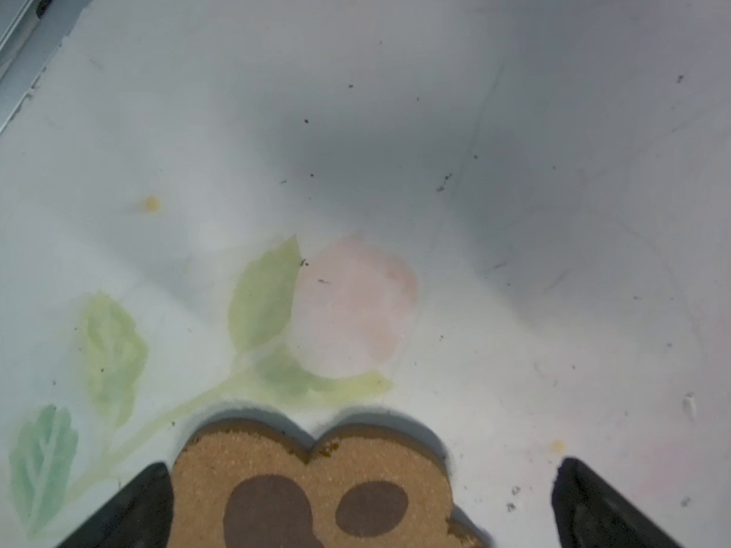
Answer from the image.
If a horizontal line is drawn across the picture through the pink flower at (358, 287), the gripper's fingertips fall below it.
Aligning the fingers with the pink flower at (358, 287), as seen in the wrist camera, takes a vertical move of 2.0 cm up.
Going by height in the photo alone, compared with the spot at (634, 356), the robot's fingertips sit lower.
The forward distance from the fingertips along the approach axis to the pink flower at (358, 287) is 4.8 cm.
